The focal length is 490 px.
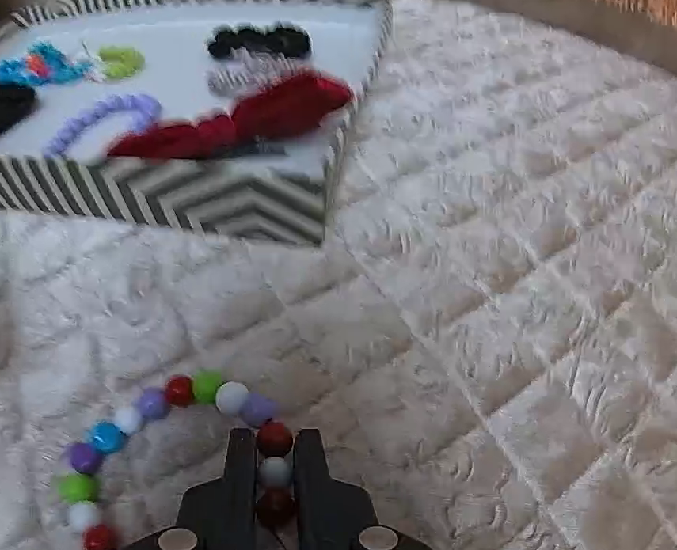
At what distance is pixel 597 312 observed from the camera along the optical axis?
6.70 inches

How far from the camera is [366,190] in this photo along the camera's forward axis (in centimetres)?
20.9

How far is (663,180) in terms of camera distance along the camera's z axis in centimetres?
22.9

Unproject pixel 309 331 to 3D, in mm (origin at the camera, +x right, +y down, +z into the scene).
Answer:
(-9, 19, 162)

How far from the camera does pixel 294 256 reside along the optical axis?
0.602ft

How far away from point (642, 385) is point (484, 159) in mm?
128

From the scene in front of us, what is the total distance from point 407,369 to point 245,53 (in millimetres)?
226

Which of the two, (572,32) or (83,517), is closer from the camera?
(83,517)

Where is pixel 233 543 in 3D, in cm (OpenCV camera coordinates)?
(-1.7, 4.6, 7.4)

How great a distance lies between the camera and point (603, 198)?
21.4 centimetres

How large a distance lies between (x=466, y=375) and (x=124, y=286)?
0.127m

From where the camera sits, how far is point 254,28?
294mm

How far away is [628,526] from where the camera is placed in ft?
0.383

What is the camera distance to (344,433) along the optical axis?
0.452ft

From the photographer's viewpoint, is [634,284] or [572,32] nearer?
[634,284]

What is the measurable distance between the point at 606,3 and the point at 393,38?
207 mm

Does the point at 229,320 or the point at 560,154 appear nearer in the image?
the point at 229,320
